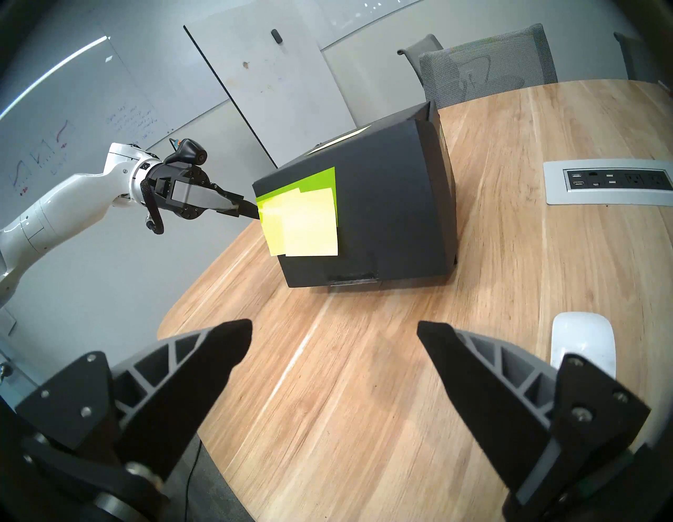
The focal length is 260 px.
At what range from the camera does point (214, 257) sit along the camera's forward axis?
196.8 centimetres

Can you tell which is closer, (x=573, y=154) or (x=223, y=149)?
(x=573, y=154)

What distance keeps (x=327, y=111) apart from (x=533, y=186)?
2.43m

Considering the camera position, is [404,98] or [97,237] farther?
[404,98]

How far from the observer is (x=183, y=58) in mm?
1641

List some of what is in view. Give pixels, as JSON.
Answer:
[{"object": "mouse", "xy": [583, 344]}]

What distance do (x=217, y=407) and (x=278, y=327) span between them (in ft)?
0.47

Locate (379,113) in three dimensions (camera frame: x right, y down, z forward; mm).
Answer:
(486, -1484, 2595)

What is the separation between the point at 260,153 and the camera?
2180 mm

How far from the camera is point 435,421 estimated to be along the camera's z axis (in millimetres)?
206

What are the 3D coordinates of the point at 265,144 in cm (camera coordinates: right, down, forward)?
(-52.6, -85.5, 193.7)

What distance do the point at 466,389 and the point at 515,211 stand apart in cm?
35.4

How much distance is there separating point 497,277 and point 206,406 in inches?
12.11

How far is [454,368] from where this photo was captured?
0.265ft

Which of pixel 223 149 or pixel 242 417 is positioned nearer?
pixel 242 417

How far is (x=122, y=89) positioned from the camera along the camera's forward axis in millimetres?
1381

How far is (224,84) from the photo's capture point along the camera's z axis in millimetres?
1662

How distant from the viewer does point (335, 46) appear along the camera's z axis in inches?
90.39
